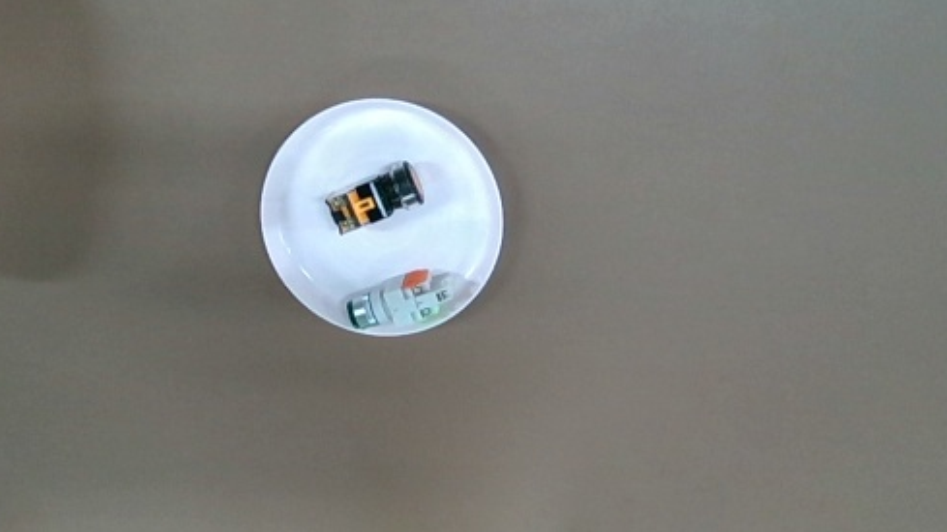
Q1. depth of the small white plate near (347, 144)
(Unit: centimeters)
A1. 55.7 centimeters

Q2. width check, the small white plate near (347, 144) vs 29 centimeters: is it wider
Reply YES or NO.
A2. NO

